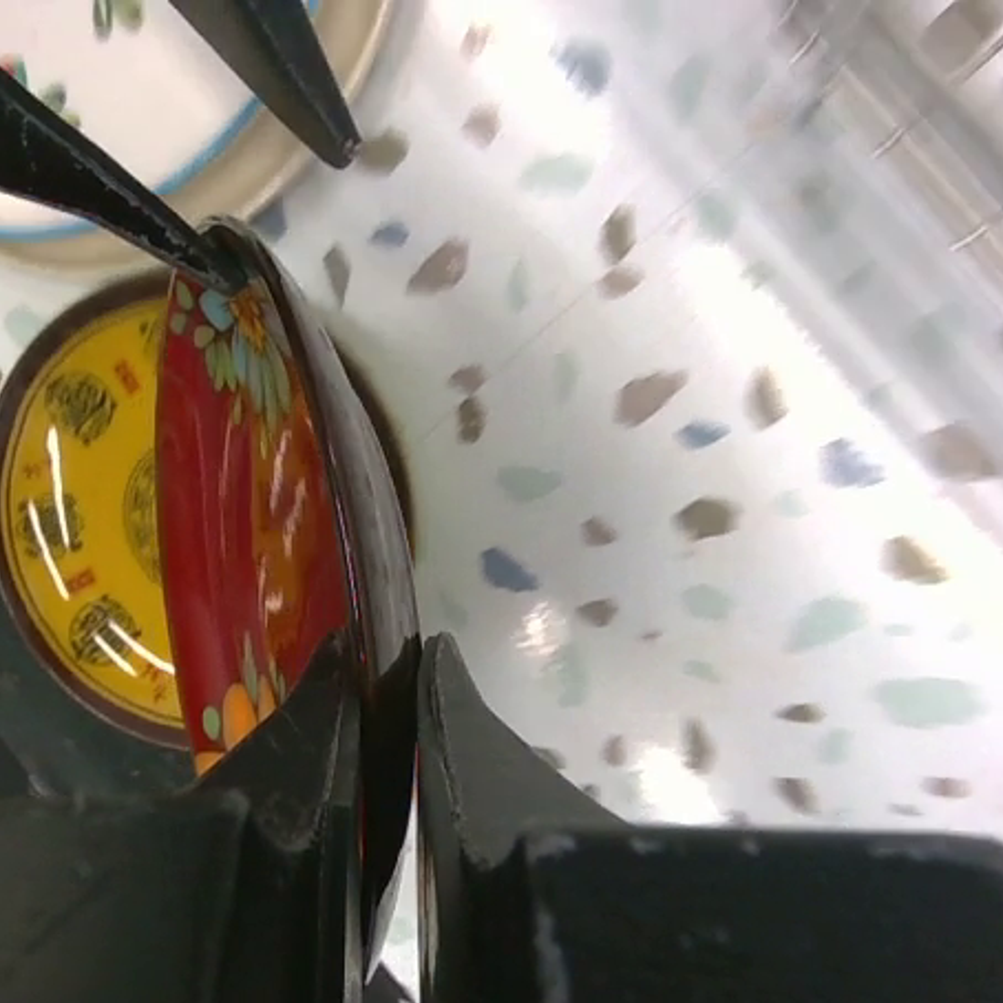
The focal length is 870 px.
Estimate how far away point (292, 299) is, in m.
0.142
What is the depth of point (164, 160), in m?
0.258
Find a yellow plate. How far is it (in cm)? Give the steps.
Pixel: (67, 462)
Endpoints: (70, 309), (89, 709)
Size in the image = √((89 − 70)² + (709 − 309)²) = 400 px
Actual size ≈ 13.2 cm
Distance from the camera = focal length × actual size ÷ size in the image = 870 × 13.2 ÷ 400 = 28.7 cm
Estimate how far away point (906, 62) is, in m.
0.223
